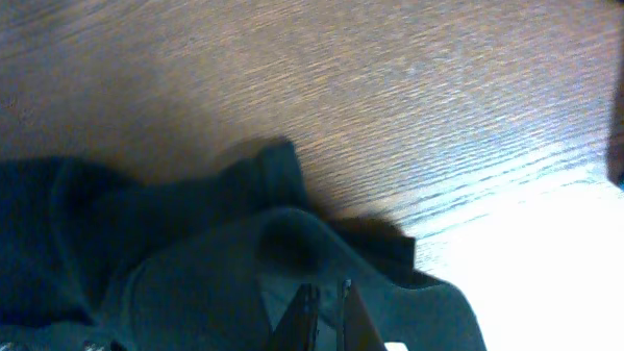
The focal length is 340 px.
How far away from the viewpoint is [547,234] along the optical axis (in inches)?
7.21

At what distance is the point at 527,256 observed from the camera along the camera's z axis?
0.608 ft

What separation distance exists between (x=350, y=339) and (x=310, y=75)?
0.143 metres

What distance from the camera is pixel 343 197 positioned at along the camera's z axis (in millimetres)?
186

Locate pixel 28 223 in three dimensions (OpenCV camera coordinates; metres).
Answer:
(-0.148, 0.025, 0.176)

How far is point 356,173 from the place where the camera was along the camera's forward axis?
18.4 cm

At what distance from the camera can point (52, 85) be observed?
0.613ft

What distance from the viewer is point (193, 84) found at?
18.3 centimetres

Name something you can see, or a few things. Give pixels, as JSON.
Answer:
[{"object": "dark cloth", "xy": [194, 273]}]

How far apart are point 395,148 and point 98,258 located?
0.165m

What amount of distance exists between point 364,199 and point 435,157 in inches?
1.75

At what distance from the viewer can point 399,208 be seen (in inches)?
7.30

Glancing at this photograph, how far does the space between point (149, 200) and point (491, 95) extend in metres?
0.189

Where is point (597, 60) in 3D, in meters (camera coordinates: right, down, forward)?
(0.147, -0.059, 0.172)

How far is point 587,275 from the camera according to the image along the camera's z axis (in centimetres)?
18.5
